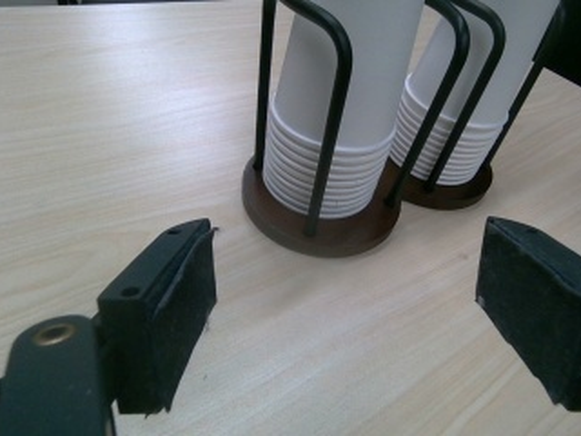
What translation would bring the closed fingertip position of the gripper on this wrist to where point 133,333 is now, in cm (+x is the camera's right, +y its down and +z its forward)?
(-4.1, 1.2, -4.6)

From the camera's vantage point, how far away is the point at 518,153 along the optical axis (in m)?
0.355

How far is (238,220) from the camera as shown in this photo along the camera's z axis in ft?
0.813

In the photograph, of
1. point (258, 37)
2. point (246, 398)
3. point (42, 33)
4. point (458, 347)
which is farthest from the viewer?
point (258, 37)

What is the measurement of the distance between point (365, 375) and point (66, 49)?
37.5 cm

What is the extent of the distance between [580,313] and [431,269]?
0.181m

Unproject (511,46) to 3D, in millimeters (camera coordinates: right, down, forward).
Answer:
(127, -99, 219)

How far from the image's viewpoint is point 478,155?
0.270 metres

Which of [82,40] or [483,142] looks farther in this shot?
[82,40]

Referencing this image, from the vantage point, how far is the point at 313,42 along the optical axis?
0.590 feet

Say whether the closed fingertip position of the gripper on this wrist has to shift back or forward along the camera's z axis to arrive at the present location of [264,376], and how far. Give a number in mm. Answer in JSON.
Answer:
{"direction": "forward", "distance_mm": 69}

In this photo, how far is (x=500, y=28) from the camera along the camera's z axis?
0.198 metres

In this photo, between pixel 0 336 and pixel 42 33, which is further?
pixel 42 33

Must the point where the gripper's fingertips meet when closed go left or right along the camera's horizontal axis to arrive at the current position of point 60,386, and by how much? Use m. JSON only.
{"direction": "left", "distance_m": 0.046}

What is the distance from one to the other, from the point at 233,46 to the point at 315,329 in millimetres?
332

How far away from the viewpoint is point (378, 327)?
0.208 m

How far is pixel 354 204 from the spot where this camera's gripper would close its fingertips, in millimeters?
130

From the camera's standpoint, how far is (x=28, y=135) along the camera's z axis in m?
0.276

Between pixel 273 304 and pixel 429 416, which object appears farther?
pixel 273 304

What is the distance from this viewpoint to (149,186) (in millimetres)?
258

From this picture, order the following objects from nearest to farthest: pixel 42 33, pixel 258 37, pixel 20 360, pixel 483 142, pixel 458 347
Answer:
pixel 20 360 → pixel 458 347 → pixel 483 142 → pixel 42 33 → pixel 258 37

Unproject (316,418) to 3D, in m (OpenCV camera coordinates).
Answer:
(0.012, 0.089, 0.173)

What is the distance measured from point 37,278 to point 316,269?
145 millimetres

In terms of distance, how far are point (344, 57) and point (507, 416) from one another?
0.597 feet

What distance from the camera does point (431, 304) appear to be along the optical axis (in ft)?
0.730

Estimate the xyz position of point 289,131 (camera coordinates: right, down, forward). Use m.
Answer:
(0.000, -0.046, 0.210)

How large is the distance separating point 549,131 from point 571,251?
1.291ft
